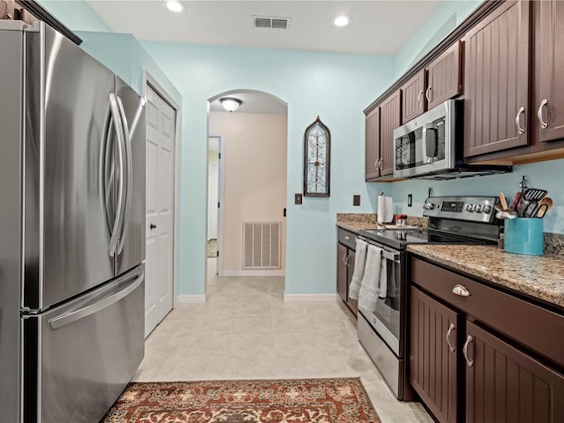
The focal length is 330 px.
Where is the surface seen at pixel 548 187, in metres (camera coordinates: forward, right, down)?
(1.64, 1.34, -0.12)

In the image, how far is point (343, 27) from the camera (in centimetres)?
325

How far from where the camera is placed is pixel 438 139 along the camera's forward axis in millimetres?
2100

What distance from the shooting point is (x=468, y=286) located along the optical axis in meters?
1.30

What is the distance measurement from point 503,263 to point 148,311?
8.37ft

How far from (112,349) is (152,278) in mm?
1215

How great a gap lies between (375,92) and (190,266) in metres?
2.88

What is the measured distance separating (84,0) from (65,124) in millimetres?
2371

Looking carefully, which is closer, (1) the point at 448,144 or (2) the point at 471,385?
(2) the point at 471,385

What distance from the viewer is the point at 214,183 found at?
8.69m

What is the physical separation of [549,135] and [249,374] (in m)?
2.07

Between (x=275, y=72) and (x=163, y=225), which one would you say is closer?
(x=163, y=225)

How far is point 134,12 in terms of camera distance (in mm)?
3103

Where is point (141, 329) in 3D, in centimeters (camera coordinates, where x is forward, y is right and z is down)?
(208, -86, 72)

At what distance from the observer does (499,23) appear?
1.62 metres

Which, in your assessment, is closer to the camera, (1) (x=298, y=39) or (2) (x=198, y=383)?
(2) (x=198, y=383)

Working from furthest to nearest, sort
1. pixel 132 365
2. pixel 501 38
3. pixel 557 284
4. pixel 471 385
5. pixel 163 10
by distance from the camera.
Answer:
1. pixel 163 10
2. pixel 132 365
3. pixel 501 38
4. pixel 471 385
5. pixel 557 284

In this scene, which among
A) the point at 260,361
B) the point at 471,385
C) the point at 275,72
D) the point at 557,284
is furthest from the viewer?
the point at 275,72

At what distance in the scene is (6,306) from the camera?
3.98ft

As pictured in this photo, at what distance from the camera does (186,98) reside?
369cm

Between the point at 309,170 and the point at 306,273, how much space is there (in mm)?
1172

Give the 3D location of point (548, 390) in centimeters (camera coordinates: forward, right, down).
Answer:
(92, 75, 51)

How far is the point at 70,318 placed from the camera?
53.9 inches
